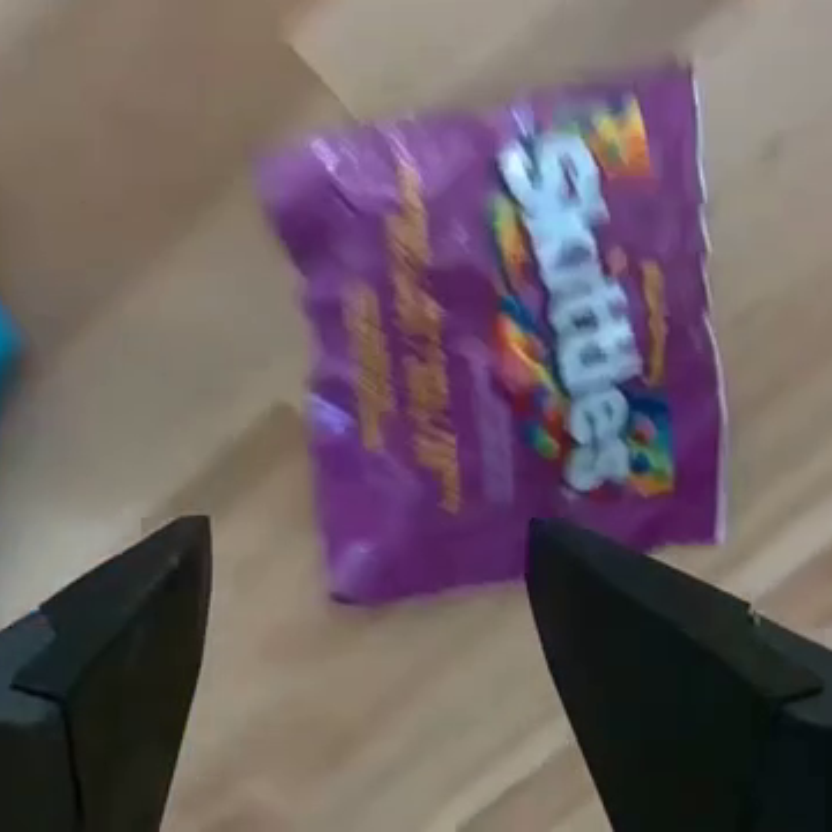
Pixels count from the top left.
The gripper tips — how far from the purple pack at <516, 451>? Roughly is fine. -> The gap is 4 cm.
